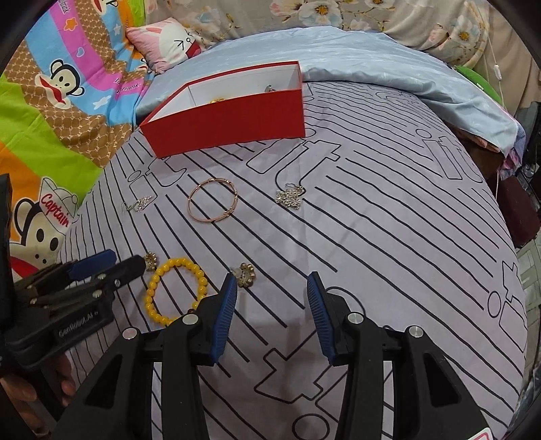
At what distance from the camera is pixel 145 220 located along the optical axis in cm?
21.7

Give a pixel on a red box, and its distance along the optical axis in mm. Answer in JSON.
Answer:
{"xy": [230, 122], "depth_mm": 230}

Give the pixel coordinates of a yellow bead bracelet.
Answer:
(175,291)

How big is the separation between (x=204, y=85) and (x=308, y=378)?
474 millimetres

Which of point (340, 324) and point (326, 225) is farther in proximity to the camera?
point (326, 225)

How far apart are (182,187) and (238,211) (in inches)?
3.54

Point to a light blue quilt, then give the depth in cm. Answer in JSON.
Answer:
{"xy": [372, 64], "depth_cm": 34.9}

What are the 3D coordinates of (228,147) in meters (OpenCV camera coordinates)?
(-0.057, -0.106, 0.258)

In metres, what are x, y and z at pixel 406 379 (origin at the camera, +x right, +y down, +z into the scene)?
(0.047, 0.052, 0.047)

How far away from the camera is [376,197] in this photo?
7.06 inches

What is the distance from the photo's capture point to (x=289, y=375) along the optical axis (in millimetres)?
115

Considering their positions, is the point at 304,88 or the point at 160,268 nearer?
the point at 160,268

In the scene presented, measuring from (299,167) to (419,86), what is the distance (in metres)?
0.400

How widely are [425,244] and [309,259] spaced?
105 mm

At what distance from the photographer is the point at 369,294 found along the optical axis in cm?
13.6

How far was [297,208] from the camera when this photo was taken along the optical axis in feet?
0.621

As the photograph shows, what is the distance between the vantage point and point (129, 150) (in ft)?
1.099

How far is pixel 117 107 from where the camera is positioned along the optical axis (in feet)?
1.356

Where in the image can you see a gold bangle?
(213, 200)

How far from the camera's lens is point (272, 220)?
0.616 feet

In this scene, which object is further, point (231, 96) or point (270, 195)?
point (231, 96)
